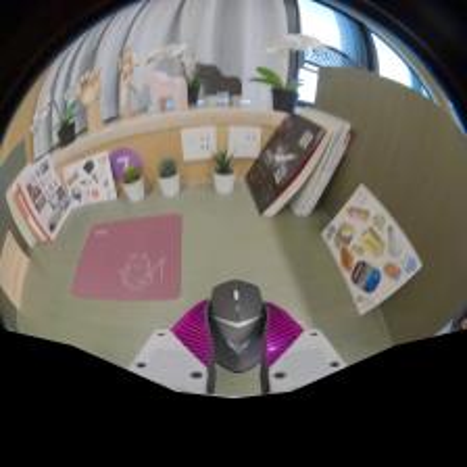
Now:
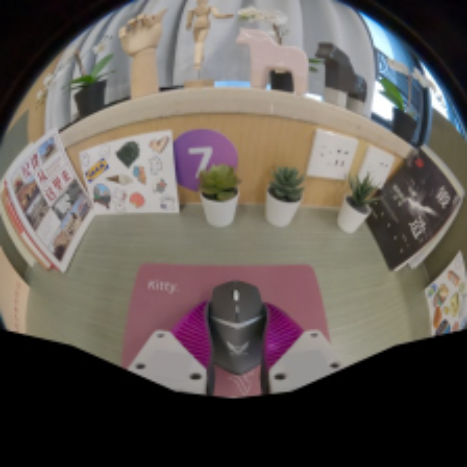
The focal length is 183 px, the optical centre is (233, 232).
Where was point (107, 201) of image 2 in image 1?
[79, 197]
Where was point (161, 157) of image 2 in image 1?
[104, 166]
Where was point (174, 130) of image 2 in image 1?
[108, 150]
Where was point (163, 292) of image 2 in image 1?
[100, 234]
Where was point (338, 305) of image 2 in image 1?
[193, 234]
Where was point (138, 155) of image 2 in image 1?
[93, 167]
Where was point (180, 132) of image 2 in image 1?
[112, 151]
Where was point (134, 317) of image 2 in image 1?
[85, 248]
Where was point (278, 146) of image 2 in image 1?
[161, 147]
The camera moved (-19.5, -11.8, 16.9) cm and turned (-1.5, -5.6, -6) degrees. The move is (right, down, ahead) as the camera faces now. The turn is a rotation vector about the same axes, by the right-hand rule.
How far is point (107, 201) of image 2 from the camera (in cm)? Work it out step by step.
Same point in image 1: (79, 197)
Lens distortion: too large to triangulate
Depth by eye ≈ 30.6 cm
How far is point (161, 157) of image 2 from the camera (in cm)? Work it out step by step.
Same point in image 1: (104, 166)
Lens distortion: too large to triangulate
Depth by eye ≈ 26.2 cm
